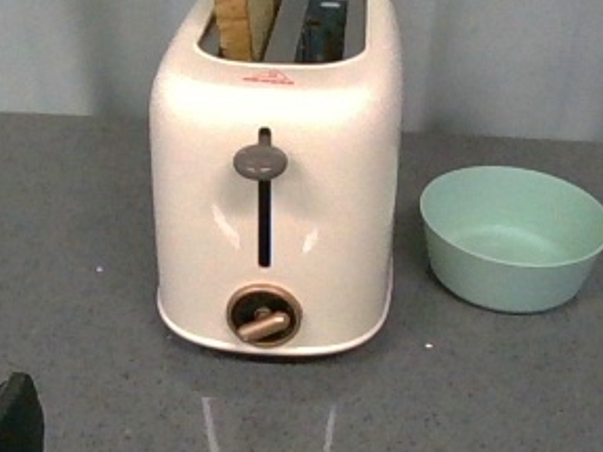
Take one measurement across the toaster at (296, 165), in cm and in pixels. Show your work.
Actual size ≈ 12.1 cm
Edges: (152, 165), (396, 165)
Apparent size = 396 − 152 = 244 px
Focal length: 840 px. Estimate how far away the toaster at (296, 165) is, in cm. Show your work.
Distance = focal length × actual size / apparent size = 840 × 12.1 / 244 = 41.7 cm
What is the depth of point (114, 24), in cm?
71.9
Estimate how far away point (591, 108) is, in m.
0.716
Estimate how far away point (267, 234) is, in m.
0.411
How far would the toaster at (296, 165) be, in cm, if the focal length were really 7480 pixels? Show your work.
Distance = focal length × actual size / apparent size = 7480 × 12.1 / 244 = 370.9 cm
